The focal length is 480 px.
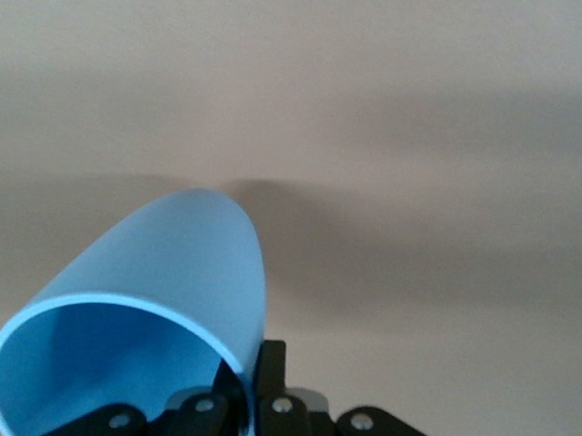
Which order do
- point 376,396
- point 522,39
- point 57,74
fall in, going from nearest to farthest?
1. point 522,39
2. point 57,74
3. point 376,396

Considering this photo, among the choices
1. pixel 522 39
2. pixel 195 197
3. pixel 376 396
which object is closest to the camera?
pixel 195 197

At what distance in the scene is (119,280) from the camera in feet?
0.414

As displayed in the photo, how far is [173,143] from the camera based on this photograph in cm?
25.9

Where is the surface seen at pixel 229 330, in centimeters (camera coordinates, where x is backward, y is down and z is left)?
(-13.2, 3.0, 1.7)

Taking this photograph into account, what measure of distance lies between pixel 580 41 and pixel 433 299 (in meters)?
0.155

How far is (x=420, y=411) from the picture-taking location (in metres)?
0.318

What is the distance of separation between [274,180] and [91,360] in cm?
12.9

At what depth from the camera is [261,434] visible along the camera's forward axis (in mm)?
108

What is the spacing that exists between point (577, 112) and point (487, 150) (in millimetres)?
46

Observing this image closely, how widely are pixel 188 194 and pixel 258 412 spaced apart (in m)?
0.117

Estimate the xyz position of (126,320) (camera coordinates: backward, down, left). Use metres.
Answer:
(-0.201, 0.042, 0.068)

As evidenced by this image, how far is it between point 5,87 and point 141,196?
0.300 ft

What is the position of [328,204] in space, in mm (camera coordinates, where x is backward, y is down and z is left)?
(-267, -7, -21)

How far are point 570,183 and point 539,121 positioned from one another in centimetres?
4.0

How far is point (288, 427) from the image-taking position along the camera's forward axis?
0.364ft

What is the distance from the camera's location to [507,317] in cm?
28.6

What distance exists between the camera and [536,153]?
0.813 ft

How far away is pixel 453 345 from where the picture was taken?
29.7cm

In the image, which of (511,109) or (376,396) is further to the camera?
(376,396)

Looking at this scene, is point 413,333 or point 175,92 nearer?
point 175,92

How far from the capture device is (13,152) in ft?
0.878

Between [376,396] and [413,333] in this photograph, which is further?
[376,396]
